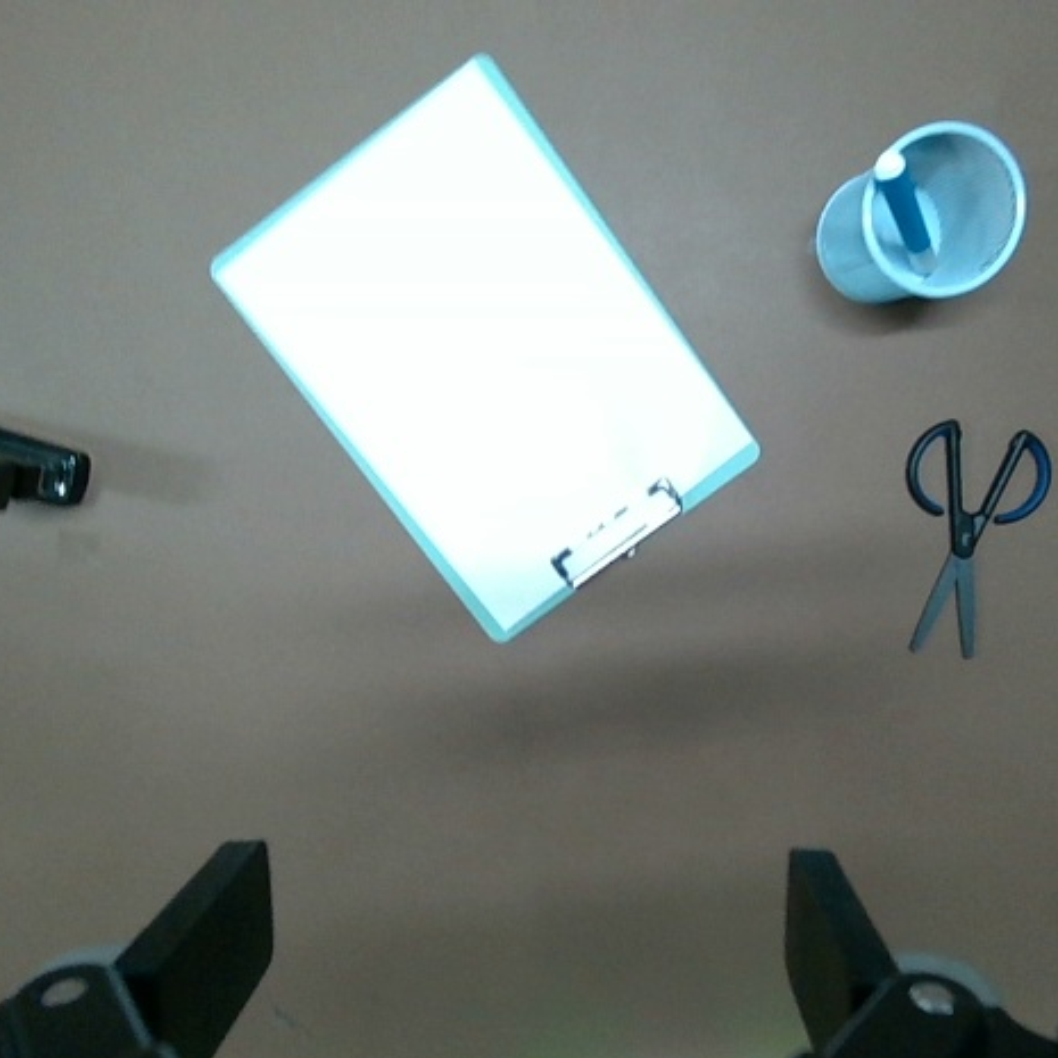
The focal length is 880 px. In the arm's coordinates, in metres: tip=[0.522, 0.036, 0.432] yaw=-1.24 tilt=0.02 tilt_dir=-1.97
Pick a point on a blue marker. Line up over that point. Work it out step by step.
Blue marker: at (890, 176)
Going straight down, the gripper lands at: (563, 557)
Error right in the image ≈ 0.174 m
Error up in the image ≈ 0.210 m
Image right, in the arm's axes = (cos(yaw), sin(yaw)) = (cos(-1.24), sin(-1.24)) = (0.325, -0.946)
Image up, in the arm's axes = (-sin(yaw), cos(yaw)) = (0.946, 0.325)
Move = error right × image right + error up × image up = 0.174 × (0.325, -0.946) + 0.210 × (0.946, 0.325) = (0.255, -0.096) m
New position = tip + move = (0.522, 0.036) + (0.255, -0.096) = (0.777, -0.060) m
Distance to move = √(0.255² + (-0.096)²) = 0.272 m
Lined up before the move (within 0.02 m)? 0.272 ≥ 0.02, so no
